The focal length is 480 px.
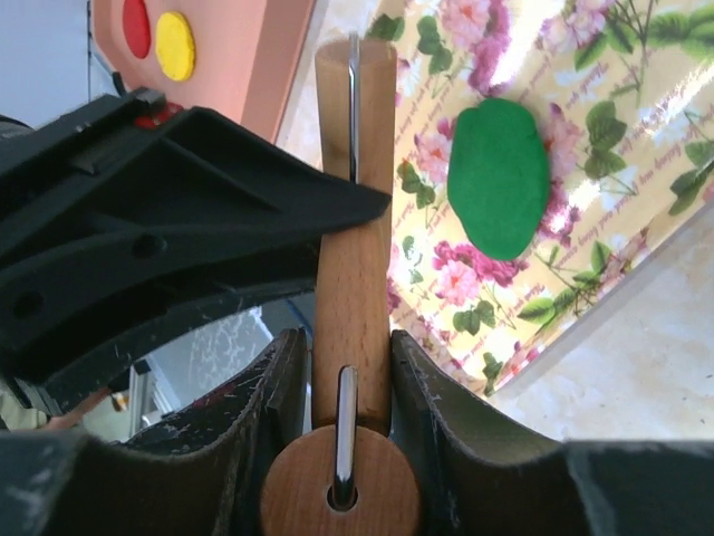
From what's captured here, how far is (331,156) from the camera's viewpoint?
0.580ft

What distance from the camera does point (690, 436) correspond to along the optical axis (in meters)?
0.24

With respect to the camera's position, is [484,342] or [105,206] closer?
[105,206]

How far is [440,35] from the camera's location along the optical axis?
0.934 ft

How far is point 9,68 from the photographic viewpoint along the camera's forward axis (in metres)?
0.67

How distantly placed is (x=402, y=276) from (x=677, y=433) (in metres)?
0.19

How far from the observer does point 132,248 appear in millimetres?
135

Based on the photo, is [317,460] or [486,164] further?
[486,164]

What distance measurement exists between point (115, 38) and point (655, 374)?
656 mm

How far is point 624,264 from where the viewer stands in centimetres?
24.3

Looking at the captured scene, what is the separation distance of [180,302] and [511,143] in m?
0.19

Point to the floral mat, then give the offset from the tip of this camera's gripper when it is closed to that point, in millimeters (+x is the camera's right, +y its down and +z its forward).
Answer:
(623, 101), offset (128, -100, 75)

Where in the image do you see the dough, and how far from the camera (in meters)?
(498,179), 0.271 meters

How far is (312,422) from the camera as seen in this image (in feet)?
0.37

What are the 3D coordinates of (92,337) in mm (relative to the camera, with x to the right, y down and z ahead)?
(-84, 22, 151)

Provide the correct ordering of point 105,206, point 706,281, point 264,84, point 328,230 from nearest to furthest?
point 105,206
point 328,230
point 706,281
point 264,84

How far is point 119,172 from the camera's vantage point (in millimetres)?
144

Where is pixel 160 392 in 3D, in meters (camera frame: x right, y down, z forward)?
(-0.356, 0.225, 0.870)

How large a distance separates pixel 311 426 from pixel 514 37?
0.23m
